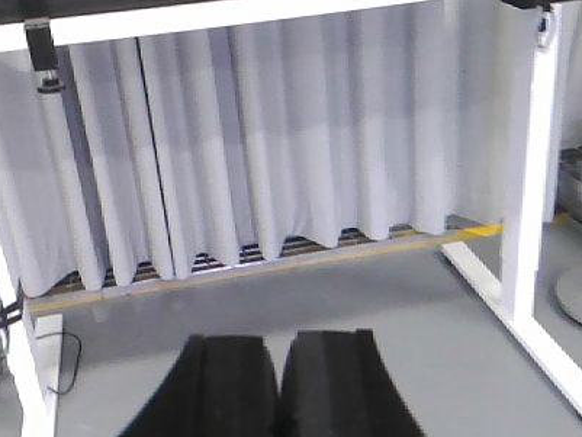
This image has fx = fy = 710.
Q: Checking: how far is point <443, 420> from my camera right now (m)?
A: 1.41
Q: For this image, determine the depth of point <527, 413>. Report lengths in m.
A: 1.41
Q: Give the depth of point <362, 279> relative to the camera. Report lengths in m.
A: 1.86
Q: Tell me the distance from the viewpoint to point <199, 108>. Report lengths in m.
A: 1.68
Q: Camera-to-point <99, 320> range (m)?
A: 1.76
